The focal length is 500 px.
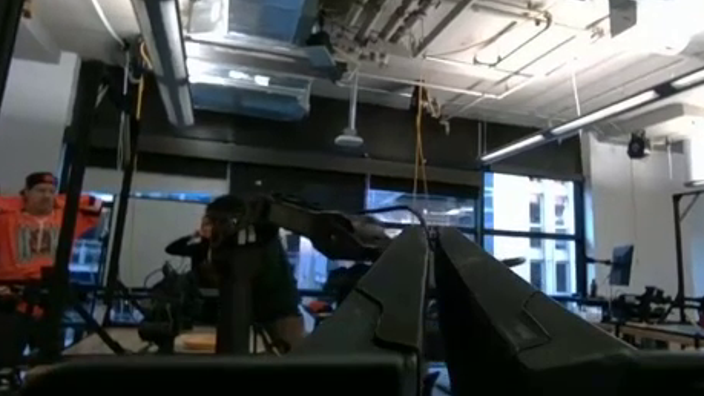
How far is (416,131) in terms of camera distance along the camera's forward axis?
17.556 ft

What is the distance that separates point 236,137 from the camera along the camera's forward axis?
5.186 m

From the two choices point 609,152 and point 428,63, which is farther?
point 609,152

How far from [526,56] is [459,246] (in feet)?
14.090

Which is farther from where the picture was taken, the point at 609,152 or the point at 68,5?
the point at 609,152

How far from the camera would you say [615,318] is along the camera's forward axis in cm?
388.3

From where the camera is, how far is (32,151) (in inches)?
169.45

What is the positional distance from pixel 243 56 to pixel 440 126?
2.399m

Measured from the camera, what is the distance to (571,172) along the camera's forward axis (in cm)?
541.7

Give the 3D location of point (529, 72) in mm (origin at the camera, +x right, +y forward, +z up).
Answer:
(1552, 4203, 1090)

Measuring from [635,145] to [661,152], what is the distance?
13.09 inches

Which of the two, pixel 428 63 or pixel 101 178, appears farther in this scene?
pixel 101 178

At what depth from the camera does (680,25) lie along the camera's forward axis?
8.906ft

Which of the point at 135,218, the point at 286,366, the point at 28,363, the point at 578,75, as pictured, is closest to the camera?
the point at 286,366

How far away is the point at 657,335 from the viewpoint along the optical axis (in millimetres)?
3287

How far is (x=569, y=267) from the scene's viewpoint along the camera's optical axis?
5.226 metres

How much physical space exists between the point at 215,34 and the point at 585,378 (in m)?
3.749

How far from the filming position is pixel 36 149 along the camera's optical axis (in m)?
4.325

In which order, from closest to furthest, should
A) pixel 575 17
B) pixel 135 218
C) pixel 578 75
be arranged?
1. pixel 575 17
2. pixel 578 75
3. pixel 135 218

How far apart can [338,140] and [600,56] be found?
100.88 inches

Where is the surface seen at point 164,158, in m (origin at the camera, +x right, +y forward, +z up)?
(-1.855, 5.146, 0.397)

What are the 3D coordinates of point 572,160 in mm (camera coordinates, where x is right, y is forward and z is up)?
(2486, 5431, 422)

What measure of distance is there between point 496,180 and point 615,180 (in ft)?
4.138
